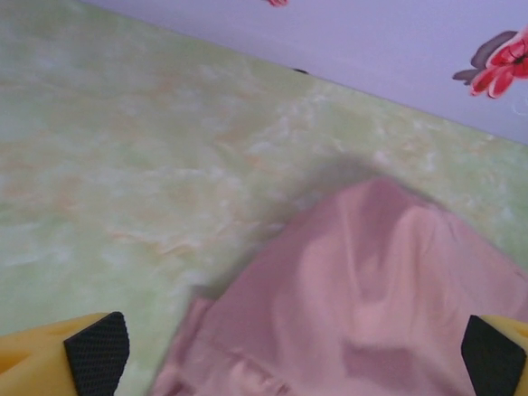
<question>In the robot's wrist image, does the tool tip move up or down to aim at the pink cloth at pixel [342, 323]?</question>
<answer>down</answer>
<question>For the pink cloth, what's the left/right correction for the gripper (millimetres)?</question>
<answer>right by 34 mm</answer>
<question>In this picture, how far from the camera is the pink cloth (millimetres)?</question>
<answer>250 mm</answer>
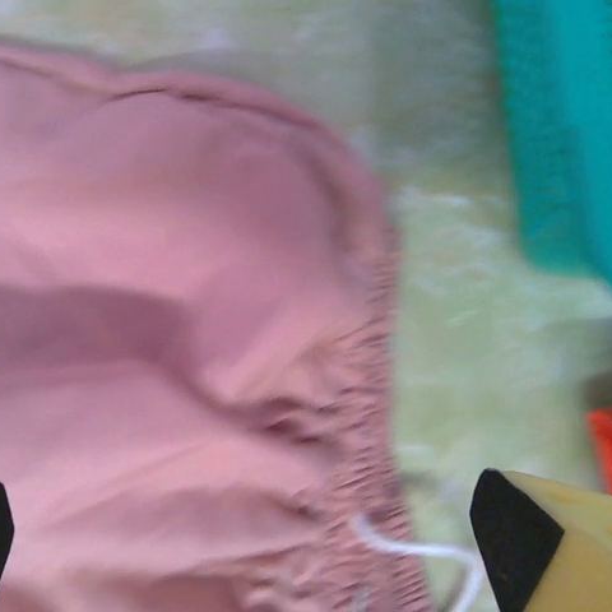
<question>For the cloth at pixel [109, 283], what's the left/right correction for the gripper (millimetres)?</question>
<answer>left by 64 mm</answer>
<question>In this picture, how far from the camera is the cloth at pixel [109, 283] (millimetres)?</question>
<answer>249 mm</answer>
